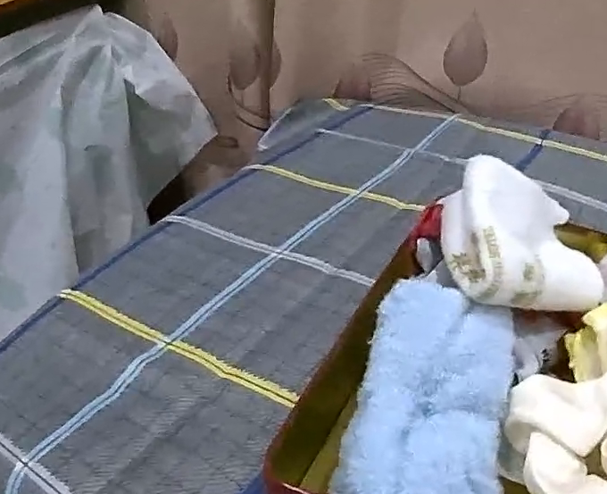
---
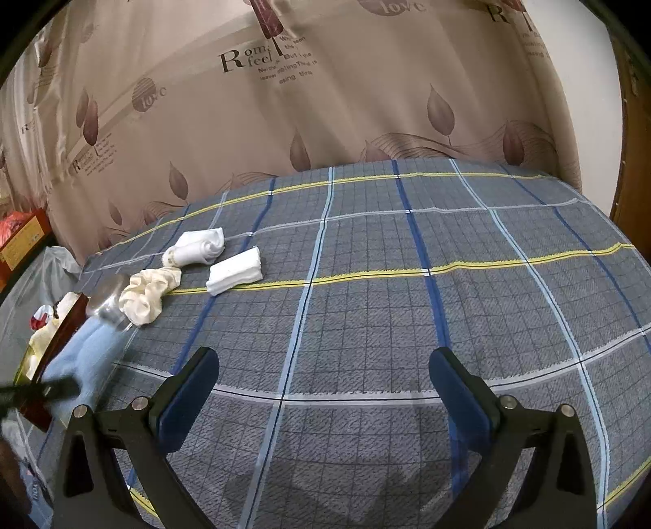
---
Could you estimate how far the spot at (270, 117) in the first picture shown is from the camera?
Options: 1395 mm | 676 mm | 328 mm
676 mm
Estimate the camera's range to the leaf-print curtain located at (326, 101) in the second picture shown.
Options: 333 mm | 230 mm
333 mm
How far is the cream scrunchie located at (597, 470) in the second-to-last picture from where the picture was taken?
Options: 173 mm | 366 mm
173 mm
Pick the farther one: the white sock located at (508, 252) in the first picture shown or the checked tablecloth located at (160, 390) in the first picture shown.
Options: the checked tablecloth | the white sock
the checked tablecloth
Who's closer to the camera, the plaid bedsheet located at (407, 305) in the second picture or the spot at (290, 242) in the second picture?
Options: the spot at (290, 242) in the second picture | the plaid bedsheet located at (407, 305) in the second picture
the plaid bedsheet located at (407, 305) in the second picture
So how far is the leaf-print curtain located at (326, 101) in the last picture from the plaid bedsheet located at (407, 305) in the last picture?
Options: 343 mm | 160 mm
343 mm
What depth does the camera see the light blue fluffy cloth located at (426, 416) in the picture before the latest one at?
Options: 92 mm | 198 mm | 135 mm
198 mm
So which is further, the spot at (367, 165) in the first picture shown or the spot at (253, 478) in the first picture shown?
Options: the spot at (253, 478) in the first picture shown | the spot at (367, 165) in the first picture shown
the spot at (367, 165) in the first picture shown
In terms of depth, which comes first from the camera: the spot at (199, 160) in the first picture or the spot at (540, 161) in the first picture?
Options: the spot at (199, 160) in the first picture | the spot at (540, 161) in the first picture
the spot at (540, 161) in the first picture
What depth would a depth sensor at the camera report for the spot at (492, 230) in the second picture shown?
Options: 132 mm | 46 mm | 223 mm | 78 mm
223 mm
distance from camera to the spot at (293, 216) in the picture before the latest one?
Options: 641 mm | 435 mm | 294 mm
435 mm
